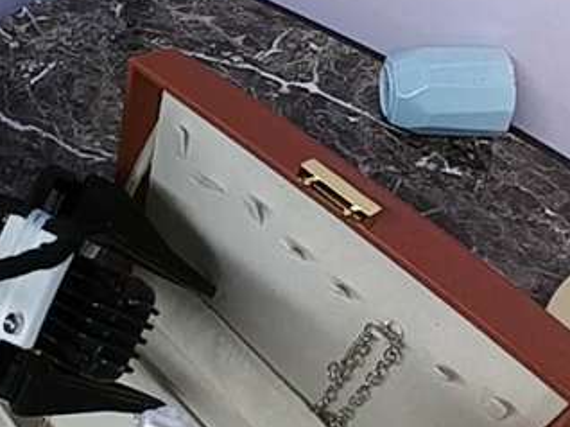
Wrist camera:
What distance separates the surface at [151, 45] from the camera?
Approximately 62.8 cm.
How far away from the viewer does the surface at [438, 418] sit?
Looks like 23.7 cm.
Is the surface at [466, 415] or the surface at [253, 205] the nearer one?
The surface at [466, 415], I think.
Find the distance between the surface at [371, 336] and the camera.
The surface at [371, 336] sits about 24.5 cm away.
I need the actual distance from the surface at [466, 415] to the surface at [438, 418], not the on-screen one.
Close to 1.5 cm.
Looking at this photo, what's the depth of the surface at [411, 180]?
53.0 cm.
